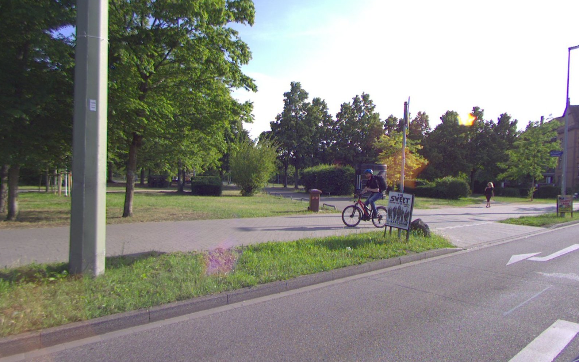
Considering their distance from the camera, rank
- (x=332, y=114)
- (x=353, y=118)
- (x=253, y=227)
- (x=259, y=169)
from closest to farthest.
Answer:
(x=253, y=227)
(x=259, y=169)
(x=353, y=118)
(x=332, y=114)

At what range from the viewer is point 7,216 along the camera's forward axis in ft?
30.5

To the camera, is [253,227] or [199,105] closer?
[253,227]

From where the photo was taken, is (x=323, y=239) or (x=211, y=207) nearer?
(x=323, y=239)

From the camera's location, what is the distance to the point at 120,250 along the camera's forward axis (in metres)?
6.12

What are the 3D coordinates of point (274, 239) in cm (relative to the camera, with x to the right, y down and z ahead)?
(-34, 128, 823)

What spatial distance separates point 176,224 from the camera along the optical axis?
31.3ft

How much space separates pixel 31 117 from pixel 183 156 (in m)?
4.02

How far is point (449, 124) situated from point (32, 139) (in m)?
53.5

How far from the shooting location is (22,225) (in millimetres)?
8404

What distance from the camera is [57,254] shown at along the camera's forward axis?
580 centimetres

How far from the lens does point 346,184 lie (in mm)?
32372

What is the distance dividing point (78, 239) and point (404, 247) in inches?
249

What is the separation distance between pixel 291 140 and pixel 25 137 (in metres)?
36.3

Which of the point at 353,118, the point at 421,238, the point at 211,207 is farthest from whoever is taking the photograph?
the point at 353,118

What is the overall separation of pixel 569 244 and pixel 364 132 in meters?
42.4

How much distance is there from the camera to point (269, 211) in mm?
13638

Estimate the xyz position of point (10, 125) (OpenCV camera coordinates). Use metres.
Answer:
(-6.83, -1.32, 8.80)

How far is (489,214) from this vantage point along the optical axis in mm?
17671

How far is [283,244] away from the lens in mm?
7396

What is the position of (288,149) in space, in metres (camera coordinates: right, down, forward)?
(-0.08, -3.90, 47.05)

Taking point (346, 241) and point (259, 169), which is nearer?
point (346, 241)

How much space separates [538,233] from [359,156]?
3702 centimetres
